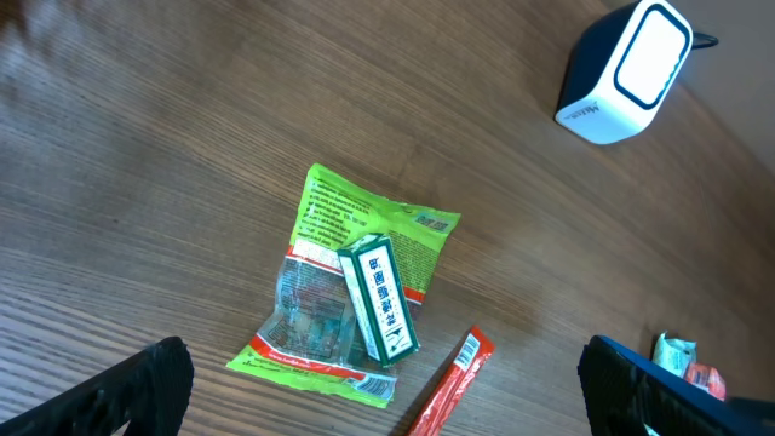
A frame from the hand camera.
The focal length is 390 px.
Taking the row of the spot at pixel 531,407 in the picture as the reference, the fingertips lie above it.
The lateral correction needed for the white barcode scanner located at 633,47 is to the right.
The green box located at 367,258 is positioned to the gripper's left.
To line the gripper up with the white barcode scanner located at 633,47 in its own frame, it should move 23 cm to the right and 6 cm up.
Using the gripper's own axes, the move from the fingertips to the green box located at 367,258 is 1 cm to the left, 8 cm down and 17 cm forward.
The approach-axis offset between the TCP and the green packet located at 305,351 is 14 cm.
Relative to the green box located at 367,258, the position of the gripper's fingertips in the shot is lower.
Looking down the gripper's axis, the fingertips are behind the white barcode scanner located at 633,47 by 34 cm.
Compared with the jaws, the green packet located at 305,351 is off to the left.
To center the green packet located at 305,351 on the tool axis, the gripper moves 6 cm to the left and 14 cm down.
